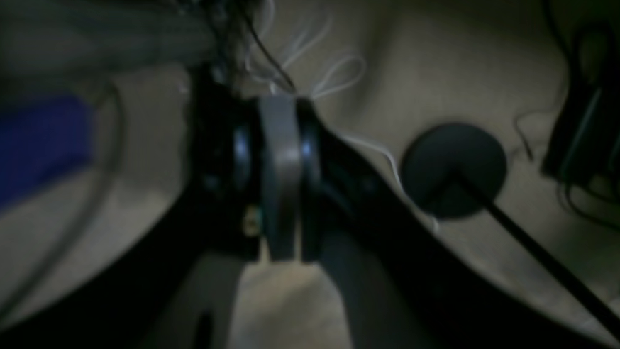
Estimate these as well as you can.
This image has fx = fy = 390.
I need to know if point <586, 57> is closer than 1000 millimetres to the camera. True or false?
True.
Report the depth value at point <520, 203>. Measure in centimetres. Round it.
It's 54 centimetres away.
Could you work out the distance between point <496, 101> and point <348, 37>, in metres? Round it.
Roughly 0.20 metres.
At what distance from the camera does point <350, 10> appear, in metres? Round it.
Its depth is about 0.45 metres.
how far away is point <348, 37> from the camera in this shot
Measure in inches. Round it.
The depth is 18 inches.
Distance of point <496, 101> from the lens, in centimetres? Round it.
Estimated at 49 centimetres.
